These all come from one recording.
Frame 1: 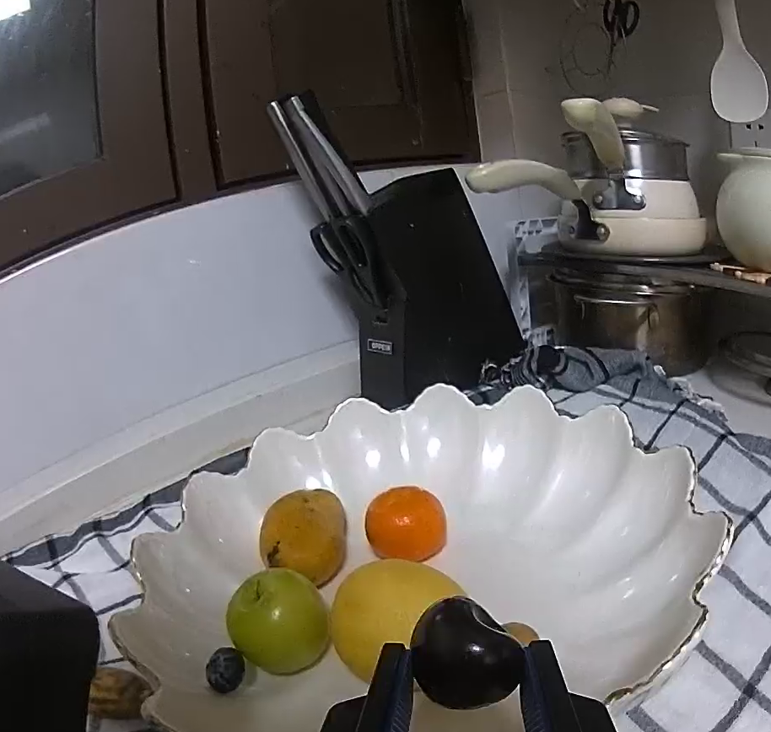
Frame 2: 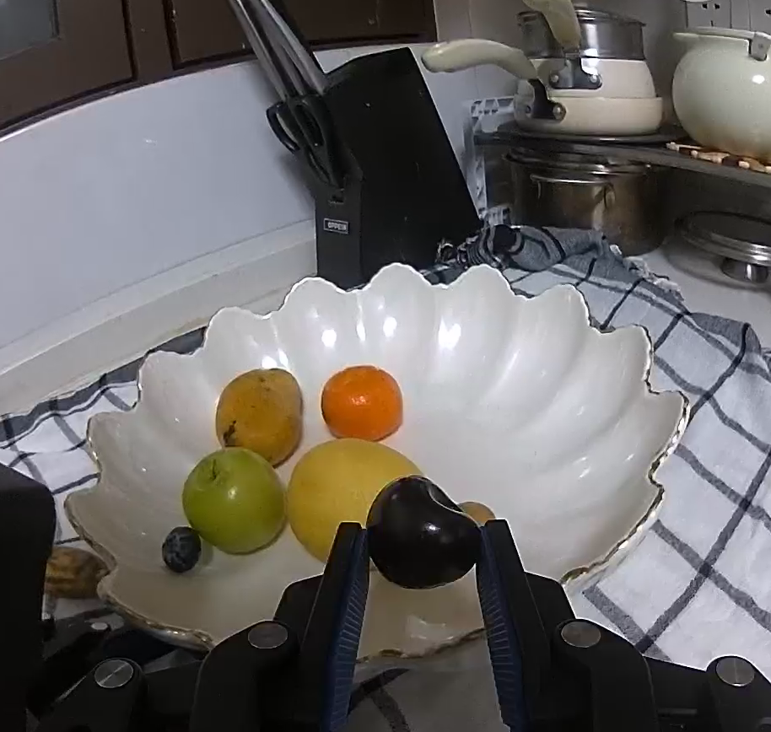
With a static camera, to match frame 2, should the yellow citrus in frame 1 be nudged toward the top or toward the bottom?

toward the top

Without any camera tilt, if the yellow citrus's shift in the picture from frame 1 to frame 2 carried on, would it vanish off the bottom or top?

top

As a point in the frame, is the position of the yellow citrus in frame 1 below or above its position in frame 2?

below

